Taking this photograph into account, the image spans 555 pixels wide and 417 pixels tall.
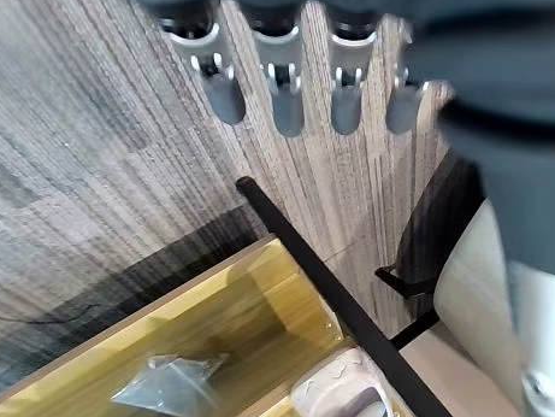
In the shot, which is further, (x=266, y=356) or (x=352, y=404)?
(x=266, y=356)

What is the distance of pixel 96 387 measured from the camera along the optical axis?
0.488 m

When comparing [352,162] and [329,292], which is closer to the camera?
[329,292]

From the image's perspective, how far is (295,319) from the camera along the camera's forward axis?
61.8 cm

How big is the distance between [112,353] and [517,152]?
0.509 meters

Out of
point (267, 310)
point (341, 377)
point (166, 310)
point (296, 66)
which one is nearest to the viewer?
point (296, 66)

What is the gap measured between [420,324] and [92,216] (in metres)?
1.193

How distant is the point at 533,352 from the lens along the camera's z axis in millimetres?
89

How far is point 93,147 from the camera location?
0.439 meters

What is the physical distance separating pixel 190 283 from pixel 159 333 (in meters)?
0.077

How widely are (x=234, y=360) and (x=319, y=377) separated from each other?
312 millimetres

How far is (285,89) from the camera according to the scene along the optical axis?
15.4cm

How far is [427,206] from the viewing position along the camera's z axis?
87.2 cm

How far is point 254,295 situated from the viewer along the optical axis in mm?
538

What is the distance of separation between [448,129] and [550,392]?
0.280 ft

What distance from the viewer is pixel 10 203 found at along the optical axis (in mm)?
432

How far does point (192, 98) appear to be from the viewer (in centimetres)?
45.9

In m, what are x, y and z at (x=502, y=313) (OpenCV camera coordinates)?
(0.412, 0.192, 0.631)

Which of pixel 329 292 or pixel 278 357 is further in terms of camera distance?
pixel 278 357

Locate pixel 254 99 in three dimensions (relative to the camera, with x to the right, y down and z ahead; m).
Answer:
(-0.026, -0.136, 0.499)

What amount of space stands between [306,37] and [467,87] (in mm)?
467

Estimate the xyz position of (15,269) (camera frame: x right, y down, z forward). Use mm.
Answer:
(-298, 72, 473)

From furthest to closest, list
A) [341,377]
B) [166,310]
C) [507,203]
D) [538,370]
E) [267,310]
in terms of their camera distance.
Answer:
[267,310] → [166,310] → [341,377] → [538,370] → [507,203]
